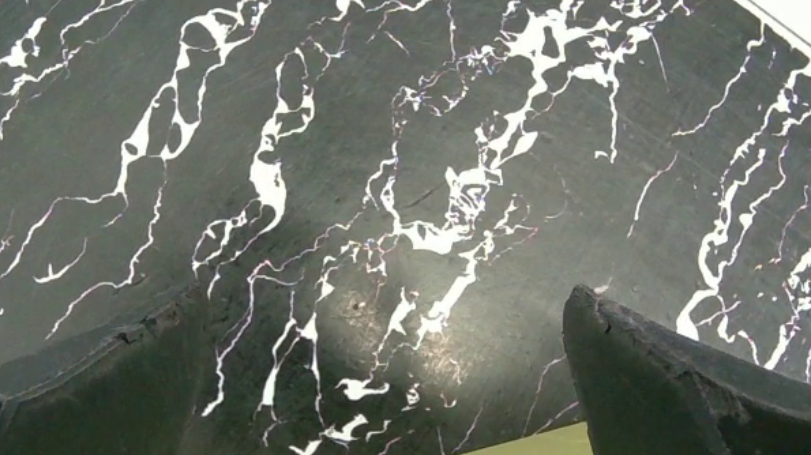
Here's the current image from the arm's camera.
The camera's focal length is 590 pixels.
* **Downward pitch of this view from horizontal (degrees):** 79
